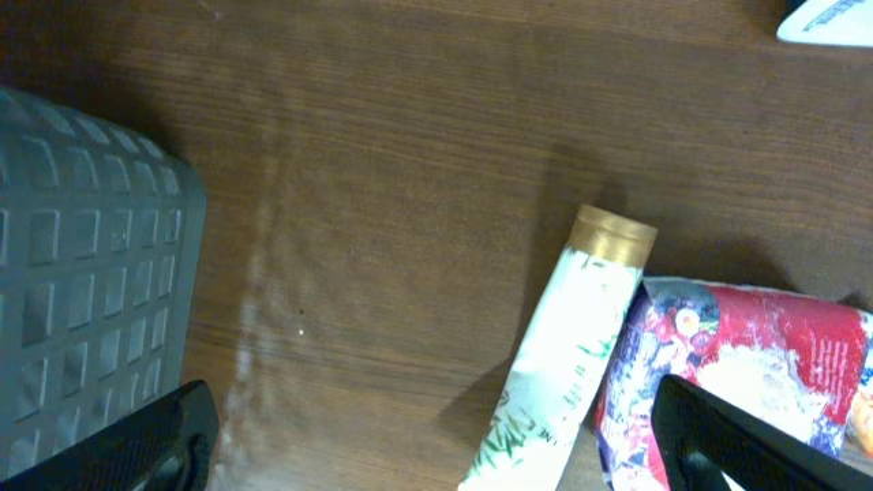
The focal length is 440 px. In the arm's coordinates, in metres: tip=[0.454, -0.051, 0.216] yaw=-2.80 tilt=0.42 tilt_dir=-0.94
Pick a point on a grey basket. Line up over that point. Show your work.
Grey basket: at (101, 198)
Spot straight below the gripper: (474, 276)
Gap right in the image ≈ -0.183 m
Gap up in the image ≈ 0.049 m
Image right, in the arm's axes = (cos(yaw), sin(yaw)) = (cos(-2.80), sin(-2.80)) = (-0.942, -0.335)
Image up, in the arm's axes = (-sin(yaw), cos(yaw)) = (0.335, -0.942)
Move = gap right × image right + gap up × image up = -0.183 × (-0.942, -0.335) + 0.049 × (0.335, -0.942) = (0.189, 0.015) m
Goal = tip + move = (0.454, -0.051) + (0.189, 0.015) = (0.643, -0.036) m
Distance to move = √(0.189² + 0.015²) = 0.190 m
Lined up already (within 0.02 m)? 0.190 ≥ 0.02, so no
